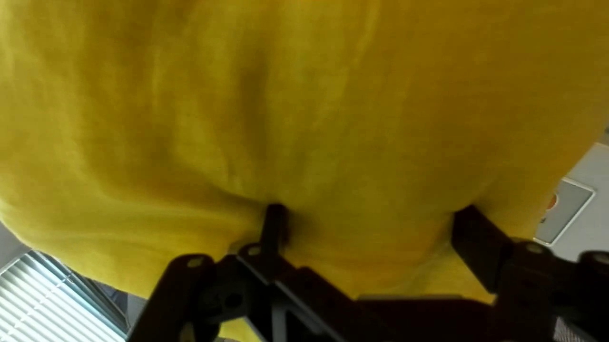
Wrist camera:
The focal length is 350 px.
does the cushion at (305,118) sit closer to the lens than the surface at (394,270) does Yes.
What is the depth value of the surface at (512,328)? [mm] Roughly 74 mm.
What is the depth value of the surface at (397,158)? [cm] It's 12.9 cm away.
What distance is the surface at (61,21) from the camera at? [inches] Maybe 4.8 in.
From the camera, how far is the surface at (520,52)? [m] It's roughly 0.113 m from the lens.
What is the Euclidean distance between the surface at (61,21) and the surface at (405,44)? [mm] Roughly 118 mm.
